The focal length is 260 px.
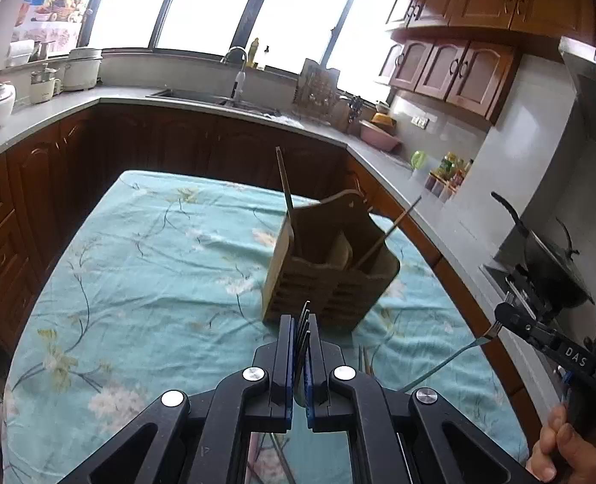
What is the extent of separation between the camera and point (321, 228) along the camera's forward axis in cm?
33.4

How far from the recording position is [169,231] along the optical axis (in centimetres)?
41.7

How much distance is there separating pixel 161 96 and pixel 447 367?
5.756 feet

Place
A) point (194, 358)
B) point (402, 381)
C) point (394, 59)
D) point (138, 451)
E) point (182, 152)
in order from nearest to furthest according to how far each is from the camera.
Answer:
1. point (138, 451)
2. point (194, 358)
3. point (402, 381)
4. point (182, 152)
5. point (394, 59)

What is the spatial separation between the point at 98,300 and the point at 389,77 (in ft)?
6.446

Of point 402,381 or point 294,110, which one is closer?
point 402,381

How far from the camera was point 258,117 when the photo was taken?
4.035 ft

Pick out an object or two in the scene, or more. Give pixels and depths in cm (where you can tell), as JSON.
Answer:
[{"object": "fork", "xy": [303, 322]}, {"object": "teal flowered cloth", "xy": [157, 269], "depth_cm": 34.5}, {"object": "wooden utensil holder", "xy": [328, 269], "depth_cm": 29.8}, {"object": "black wok", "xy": [551, 261]}, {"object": "grey counter", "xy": [59, 115]}]

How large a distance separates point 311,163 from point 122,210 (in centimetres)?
117.0

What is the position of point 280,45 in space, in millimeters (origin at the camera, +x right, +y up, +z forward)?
(-132, 1479, 1563)

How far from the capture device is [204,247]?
41.8 centimetres

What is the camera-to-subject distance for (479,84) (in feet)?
2.686

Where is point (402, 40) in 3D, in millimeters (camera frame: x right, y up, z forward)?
(731, 1441, 1353)

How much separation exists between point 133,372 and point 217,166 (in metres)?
1.288

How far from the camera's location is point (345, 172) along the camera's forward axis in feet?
4.492

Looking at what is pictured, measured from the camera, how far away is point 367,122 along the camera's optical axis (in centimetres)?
174.7

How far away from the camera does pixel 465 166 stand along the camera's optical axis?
3.898 feet

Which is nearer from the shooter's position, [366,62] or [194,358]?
[194,358]
